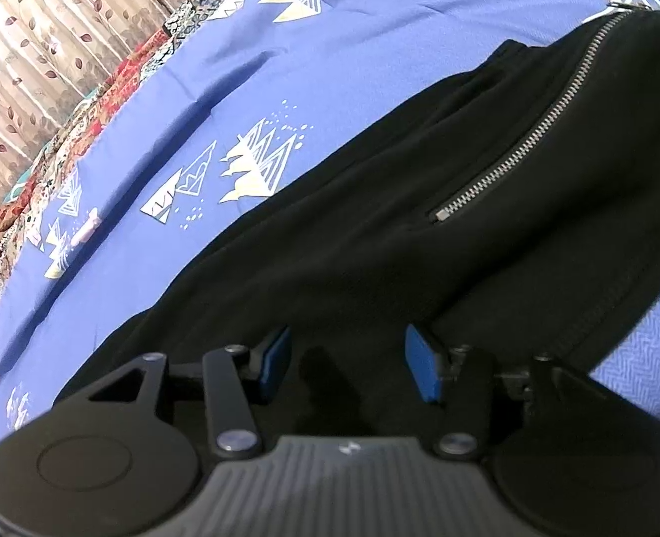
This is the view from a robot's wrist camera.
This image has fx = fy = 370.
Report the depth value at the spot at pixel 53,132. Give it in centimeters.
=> 99.7 cm
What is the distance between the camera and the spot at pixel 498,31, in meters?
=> 0.210 m
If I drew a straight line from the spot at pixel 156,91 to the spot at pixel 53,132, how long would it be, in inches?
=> 36.1 in
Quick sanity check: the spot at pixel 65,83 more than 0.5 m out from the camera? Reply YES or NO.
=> YES
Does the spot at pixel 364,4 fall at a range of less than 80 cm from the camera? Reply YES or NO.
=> YES
